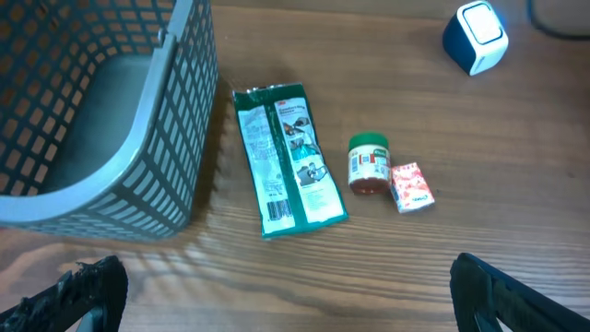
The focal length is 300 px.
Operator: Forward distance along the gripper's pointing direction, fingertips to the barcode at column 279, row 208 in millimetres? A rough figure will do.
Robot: 325 millimeters
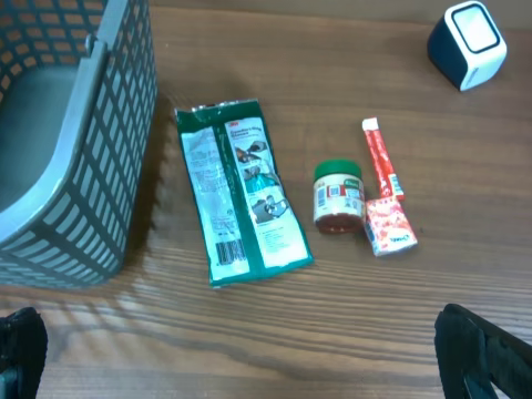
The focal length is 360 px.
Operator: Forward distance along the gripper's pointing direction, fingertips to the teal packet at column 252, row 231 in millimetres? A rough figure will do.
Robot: 349 millimeters
